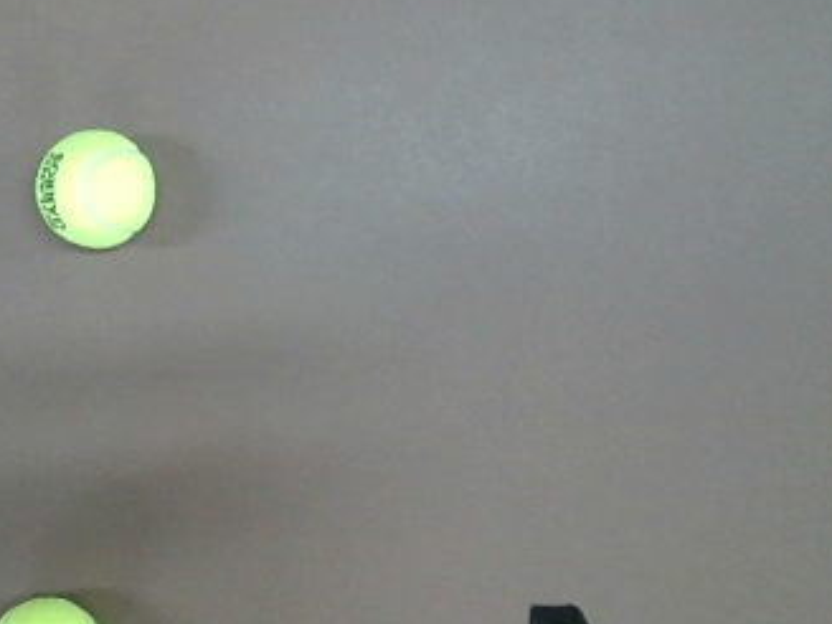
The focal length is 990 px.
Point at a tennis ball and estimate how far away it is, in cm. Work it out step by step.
Position in the image: (92, 186)
Endpoints: (95, 130), (95, 249)
Span in pixels = 249 − 130 = 119 px
Physical span ≈ 6.6 cm
Depth = focal length × physical span / span in pixels = 990 × 6.6 / 119 = 54.9 cm
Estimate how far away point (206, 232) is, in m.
0.594
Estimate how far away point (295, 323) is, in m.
0.597
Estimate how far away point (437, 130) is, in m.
0.593
